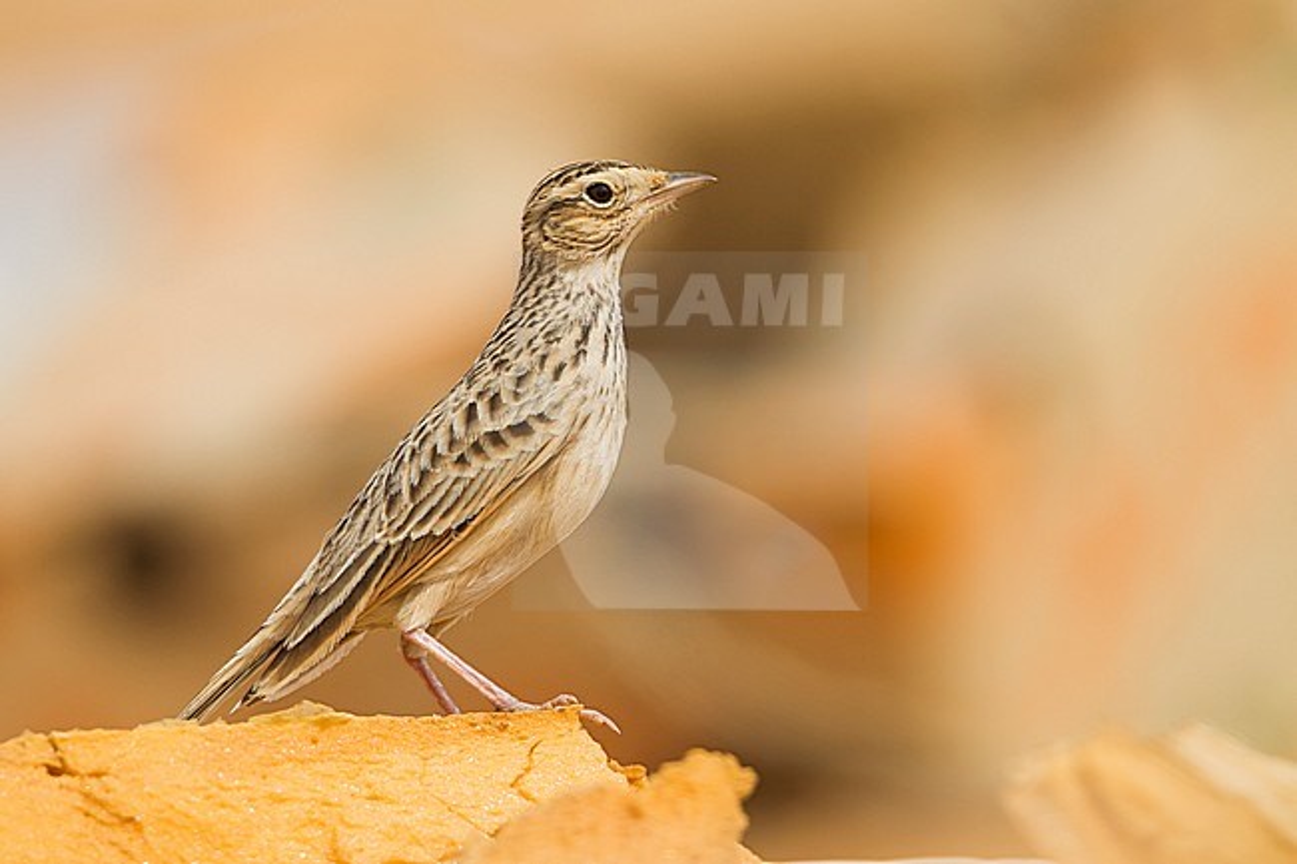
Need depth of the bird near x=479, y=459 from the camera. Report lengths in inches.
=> 20.3
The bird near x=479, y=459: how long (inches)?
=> 5.8
